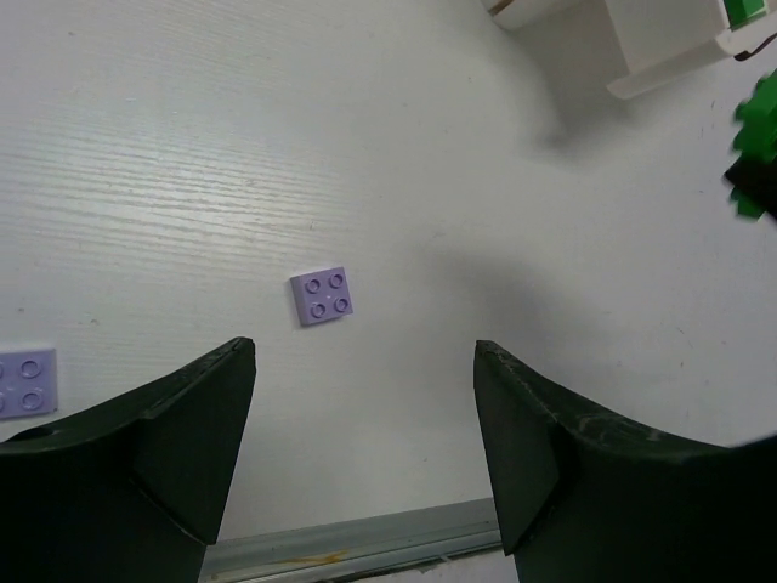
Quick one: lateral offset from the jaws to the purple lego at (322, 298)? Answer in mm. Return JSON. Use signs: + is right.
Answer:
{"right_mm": -32}
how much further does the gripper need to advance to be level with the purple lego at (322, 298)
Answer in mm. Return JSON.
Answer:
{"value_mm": 111}
